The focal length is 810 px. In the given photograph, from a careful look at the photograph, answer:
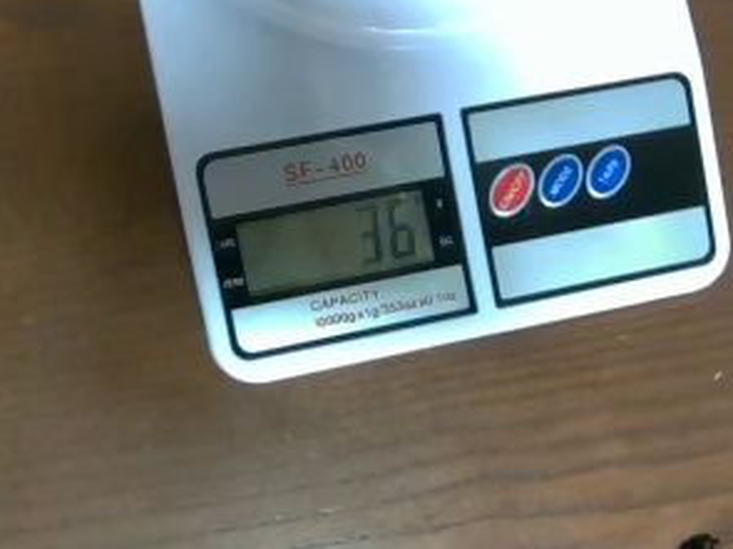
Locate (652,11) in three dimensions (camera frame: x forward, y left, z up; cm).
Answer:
(23.6, -8.1, 7.4)

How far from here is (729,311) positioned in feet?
0.821

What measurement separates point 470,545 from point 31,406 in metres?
0.130

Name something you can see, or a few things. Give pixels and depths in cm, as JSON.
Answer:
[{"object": "scale", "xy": [396, 122], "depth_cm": 22.1}]

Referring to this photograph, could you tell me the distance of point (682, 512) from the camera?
0.240 metres

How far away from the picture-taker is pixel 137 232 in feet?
0.751

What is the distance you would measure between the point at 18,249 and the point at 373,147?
0.338 feet

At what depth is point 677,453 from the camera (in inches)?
9.52

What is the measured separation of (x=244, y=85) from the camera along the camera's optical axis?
0.708ft

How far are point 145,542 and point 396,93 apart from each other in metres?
0.141

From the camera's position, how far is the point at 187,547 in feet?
0.717

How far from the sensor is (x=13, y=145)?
0.227 metres

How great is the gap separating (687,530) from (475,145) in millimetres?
130

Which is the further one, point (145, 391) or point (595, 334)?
point (595, 334)

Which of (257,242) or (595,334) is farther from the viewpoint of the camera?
(595,334)

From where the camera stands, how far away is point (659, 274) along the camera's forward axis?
9.16 inches

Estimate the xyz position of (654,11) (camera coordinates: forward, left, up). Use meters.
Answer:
(0.236, -0.082, 0.074)
